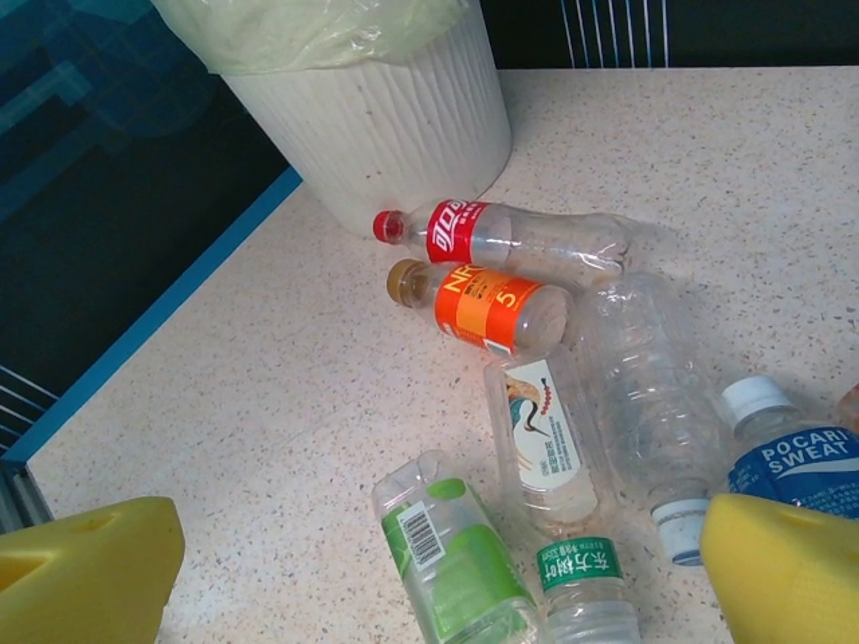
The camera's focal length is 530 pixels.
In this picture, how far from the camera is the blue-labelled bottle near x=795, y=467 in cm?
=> The depth at the blue-labelled bottle near x=795, y=467 is 22.4 cm.
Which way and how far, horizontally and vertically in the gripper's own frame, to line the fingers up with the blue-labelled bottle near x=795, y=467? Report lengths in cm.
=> To center the blue-labelled bottle near x=795, y=467 on the tool axis, the gripper moves 15.5 cm to the right and 8.1 cm down.
